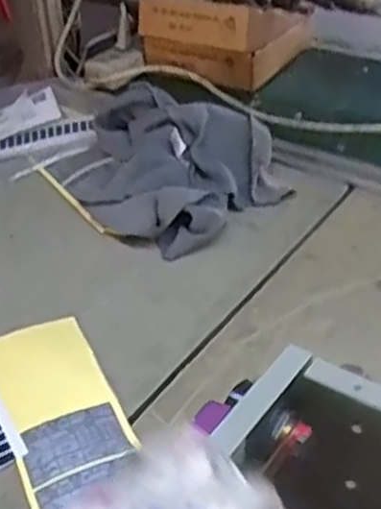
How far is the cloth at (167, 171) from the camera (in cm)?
80.2
